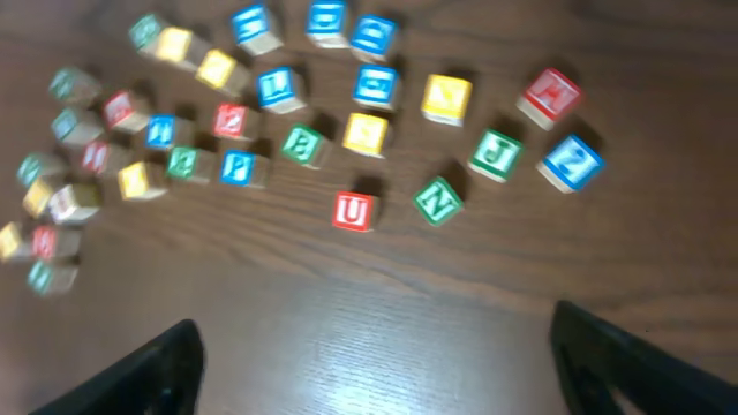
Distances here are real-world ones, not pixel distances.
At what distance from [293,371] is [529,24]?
0.38m

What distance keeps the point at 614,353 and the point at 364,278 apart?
0.908 feet

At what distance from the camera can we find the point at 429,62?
13.05 inches

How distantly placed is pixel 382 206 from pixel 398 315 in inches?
3.84

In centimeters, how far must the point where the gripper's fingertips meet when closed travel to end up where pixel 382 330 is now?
25.4

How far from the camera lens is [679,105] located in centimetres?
27.9

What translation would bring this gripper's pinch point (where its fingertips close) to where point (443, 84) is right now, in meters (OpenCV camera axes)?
(0.062, -0.131, 0.202)

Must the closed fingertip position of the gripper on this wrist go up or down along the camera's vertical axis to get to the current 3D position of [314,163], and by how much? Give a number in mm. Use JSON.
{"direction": "up", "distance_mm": 73}

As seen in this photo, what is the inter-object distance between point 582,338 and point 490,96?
0.27 meters

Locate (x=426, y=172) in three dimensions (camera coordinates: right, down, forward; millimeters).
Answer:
(53, -29, 329)

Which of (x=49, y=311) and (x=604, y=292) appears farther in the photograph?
(x=49, y=311)

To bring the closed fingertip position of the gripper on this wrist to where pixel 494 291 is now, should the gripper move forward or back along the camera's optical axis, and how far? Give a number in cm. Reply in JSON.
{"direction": "forward", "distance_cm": 21.6}

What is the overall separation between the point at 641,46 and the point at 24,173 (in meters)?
0.62

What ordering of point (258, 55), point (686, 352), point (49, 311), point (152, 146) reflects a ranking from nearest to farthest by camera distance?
point (686, 352), point (258, 55), point (152, 146), point (49, 311)

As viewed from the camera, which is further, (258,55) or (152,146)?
(152,146)

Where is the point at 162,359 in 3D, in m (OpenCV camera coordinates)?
(-0.043, 0.033, 0.079)

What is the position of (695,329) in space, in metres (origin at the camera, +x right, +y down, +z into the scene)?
(0.243, 0.091, 0.272)

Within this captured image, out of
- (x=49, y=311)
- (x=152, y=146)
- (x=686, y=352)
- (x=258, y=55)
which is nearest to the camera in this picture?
(x=686, y=352)

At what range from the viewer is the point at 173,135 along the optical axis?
37.1 centimetres

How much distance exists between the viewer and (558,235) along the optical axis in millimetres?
299

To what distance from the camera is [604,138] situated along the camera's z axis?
11.50 inches

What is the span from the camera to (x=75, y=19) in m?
0.45

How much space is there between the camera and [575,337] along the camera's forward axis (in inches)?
3.34

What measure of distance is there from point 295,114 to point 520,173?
0.700 feet

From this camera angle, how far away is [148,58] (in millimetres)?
418

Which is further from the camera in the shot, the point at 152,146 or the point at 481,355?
the point at 152,146

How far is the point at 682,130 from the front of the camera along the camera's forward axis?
0.28 meters
